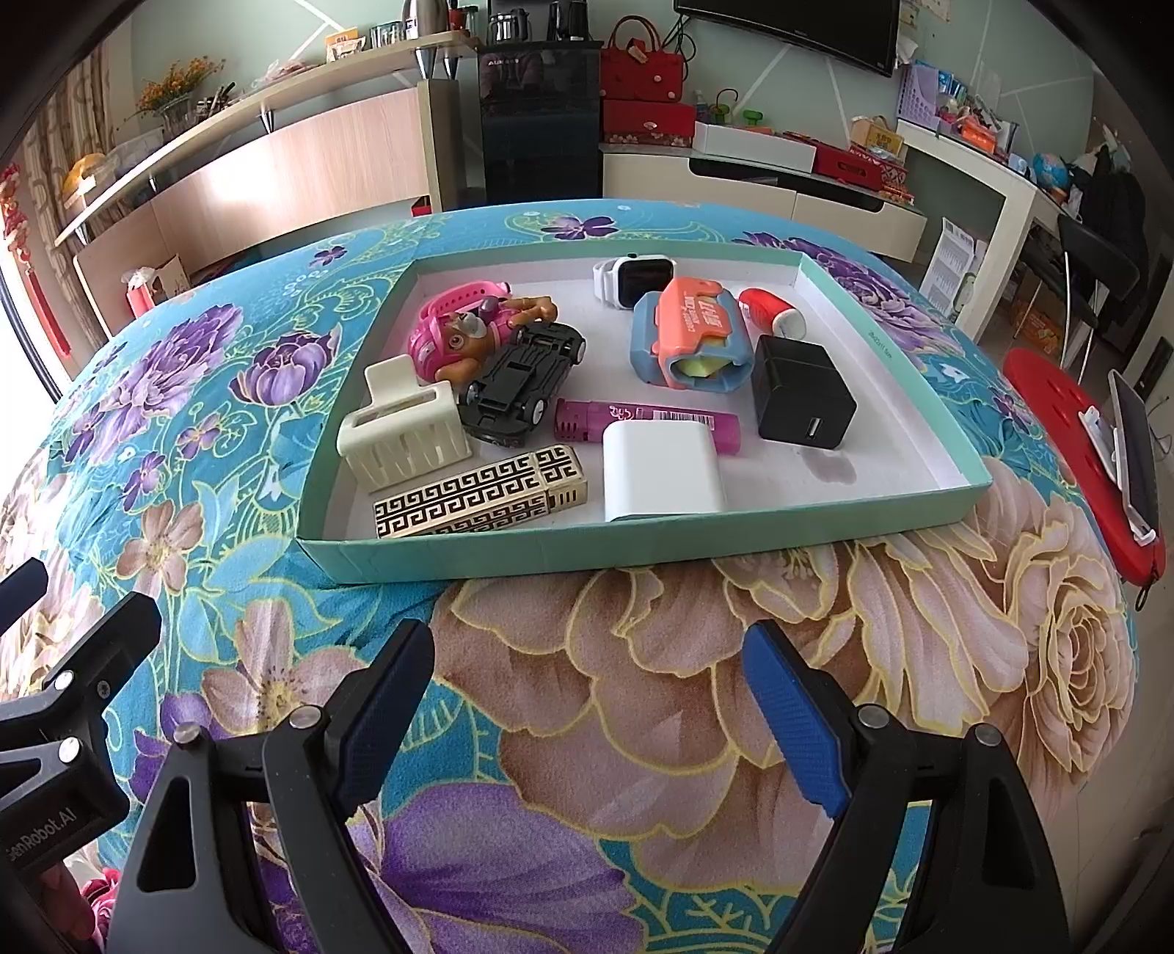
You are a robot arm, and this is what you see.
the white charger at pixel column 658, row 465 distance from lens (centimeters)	15
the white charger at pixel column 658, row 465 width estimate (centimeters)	4
